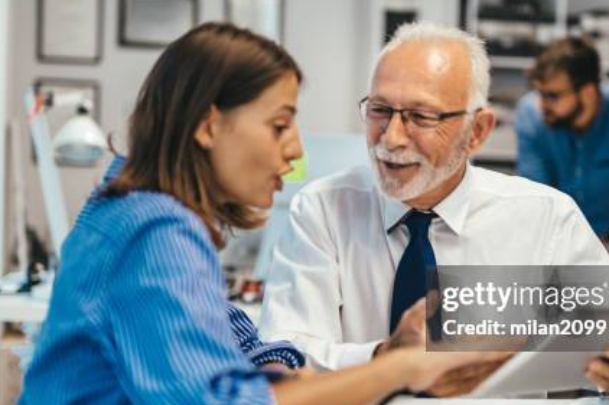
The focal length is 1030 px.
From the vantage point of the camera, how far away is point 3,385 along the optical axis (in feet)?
10.5

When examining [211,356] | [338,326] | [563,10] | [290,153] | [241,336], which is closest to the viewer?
[211,356]

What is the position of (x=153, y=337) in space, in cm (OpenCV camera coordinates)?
(-15, 13, 101)

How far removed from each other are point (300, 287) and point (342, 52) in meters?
3.14

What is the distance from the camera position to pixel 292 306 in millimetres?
1773

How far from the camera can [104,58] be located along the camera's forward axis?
4.65 m

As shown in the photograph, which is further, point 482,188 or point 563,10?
point 563,10

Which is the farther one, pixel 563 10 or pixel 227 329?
pixel 563 10

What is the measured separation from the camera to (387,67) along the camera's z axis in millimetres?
1826

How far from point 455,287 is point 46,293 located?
156 centimetres

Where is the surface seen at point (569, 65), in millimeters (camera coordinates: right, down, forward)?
(887, -460, 3429)

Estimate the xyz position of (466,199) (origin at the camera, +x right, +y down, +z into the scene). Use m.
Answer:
(0.29, -0.01, 1.85)

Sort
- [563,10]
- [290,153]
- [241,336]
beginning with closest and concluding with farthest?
[290,153], [241,336], [563,10]

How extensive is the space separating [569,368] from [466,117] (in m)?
0.70

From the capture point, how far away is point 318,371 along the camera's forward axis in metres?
1.60

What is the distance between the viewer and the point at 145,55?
4683 millimetres

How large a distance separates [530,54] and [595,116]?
984mm

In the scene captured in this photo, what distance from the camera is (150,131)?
118cm

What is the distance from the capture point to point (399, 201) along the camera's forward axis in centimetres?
182

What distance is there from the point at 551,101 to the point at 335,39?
1.50m

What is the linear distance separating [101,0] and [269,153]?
362cm

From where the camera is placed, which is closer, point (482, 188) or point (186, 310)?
point (186, 310)

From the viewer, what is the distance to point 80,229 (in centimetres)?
115
